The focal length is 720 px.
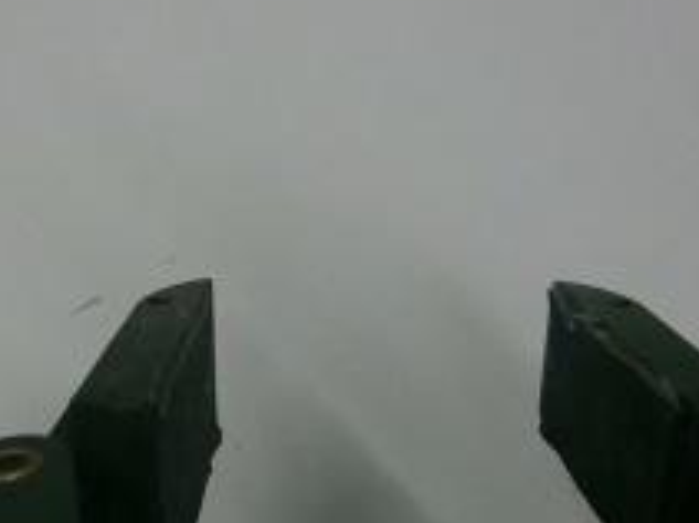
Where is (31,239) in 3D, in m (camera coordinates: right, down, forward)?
(-0.067, -0.005, 0.149)

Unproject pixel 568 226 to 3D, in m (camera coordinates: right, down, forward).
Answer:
(0.050, -0.008, 0.169)

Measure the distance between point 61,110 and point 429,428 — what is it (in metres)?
0.11

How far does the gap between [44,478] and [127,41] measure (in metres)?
0.14

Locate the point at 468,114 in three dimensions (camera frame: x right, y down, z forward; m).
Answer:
(0.030, -0.037, 0.183)

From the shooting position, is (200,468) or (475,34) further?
(475,34)

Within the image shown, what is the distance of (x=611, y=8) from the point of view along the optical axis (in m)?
0.21

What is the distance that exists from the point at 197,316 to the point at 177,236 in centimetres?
6.6

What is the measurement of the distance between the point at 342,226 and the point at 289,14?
67 mm

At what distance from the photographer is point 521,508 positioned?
13.5cm

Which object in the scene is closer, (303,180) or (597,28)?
(303,180)

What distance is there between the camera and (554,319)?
0.10 metres

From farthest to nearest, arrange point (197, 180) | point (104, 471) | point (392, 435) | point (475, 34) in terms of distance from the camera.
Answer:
point (475, 34)
point (197, 180)
point (392, 435)
point (104, 471)

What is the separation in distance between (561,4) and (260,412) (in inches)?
5.75

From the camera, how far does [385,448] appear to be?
137 mm

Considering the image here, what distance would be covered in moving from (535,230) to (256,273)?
0.213 ft

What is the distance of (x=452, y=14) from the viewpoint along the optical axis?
20.0cm

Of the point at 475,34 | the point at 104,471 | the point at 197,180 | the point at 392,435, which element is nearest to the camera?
the point at 104,471

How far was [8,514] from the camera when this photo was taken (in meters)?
0.06

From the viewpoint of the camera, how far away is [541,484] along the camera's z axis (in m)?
0.14

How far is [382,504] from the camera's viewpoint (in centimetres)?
13.1

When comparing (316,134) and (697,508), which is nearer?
(697,508)

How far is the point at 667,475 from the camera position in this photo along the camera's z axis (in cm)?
7.3
